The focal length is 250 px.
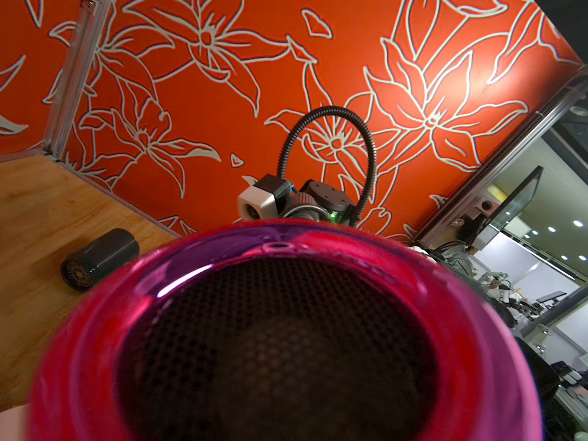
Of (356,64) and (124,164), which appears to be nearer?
(356,64)

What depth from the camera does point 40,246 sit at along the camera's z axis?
43.6cm

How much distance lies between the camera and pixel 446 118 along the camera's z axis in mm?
662

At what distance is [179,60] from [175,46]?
31 millimetres

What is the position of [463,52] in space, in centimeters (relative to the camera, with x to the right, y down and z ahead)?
(40.1, -37.5, 60.4)

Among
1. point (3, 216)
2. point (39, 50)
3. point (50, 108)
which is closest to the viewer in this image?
point (3, 216)

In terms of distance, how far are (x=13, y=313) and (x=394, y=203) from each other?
842 mm

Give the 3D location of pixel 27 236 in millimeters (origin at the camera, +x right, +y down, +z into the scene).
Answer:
(-499, 28, 432)

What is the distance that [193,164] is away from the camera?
69.1cm

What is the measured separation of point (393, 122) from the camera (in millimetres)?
662

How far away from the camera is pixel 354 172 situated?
28.03 inches

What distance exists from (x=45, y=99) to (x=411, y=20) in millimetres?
893

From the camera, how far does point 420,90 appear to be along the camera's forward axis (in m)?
0.633

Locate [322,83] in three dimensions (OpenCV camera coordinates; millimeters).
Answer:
(71, -324, 620)

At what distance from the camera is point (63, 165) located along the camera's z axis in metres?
0.624

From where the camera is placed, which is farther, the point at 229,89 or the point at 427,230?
the point at 427,230

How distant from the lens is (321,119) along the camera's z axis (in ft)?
2.143

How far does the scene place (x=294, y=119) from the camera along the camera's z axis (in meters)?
0.652

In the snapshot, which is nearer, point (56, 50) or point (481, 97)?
point (56, 50)

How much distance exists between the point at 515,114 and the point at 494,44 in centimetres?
17.4

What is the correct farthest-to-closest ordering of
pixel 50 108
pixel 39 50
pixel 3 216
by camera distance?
1. pixel 50 108
2. pixel 39 50
3. pixel 3 216

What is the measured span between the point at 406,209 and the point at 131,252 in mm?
726

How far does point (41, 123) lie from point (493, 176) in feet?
3.920
